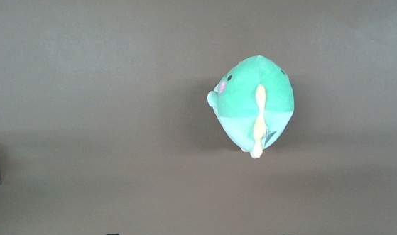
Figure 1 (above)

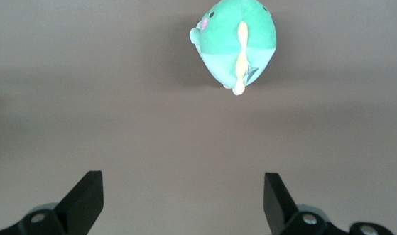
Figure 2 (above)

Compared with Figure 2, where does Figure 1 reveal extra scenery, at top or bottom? top
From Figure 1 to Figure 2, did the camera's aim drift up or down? down
